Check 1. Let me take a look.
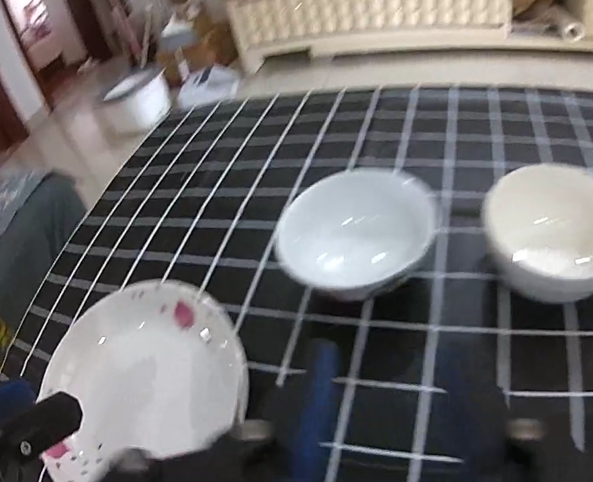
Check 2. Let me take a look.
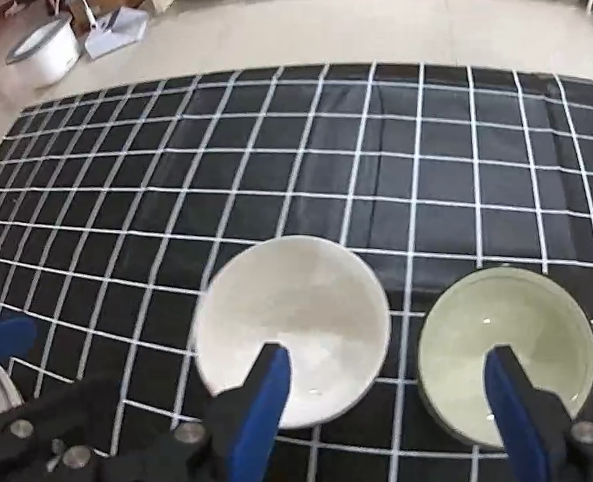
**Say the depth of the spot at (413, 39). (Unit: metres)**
It's about 1.109 m away.

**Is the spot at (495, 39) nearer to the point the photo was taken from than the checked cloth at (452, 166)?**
no

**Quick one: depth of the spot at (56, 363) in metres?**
Estimated at 0.309 m.

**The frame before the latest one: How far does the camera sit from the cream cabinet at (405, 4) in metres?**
Maybe 1.370 m.

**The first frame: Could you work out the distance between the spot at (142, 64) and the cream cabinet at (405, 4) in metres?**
Roughly 1.374 m.

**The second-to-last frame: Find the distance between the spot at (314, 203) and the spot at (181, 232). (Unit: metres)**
It comes to 0.173 m.

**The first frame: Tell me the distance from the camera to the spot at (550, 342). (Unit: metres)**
0.237 m or so.

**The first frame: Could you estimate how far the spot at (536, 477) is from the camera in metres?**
Approximately 0.053 m.

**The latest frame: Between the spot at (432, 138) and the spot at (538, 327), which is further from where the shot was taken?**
It's the spot at (432, 138).

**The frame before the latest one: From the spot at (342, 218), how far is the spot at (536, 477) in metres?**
roughly 0.281 m

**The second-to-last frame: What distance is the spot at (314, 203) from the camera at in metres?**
The camera is 0.325 m from the spot at (314, 203).

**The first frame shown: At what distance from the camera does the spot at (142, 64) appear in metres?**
It's 1.954 m away.

